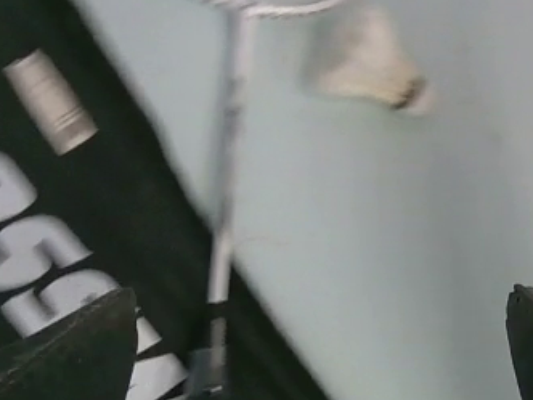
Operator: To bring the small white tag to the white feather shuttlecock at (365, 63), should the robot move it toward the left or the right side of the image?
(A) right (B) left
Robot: A
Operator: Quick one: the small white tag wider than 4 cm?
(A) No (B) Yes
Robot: A
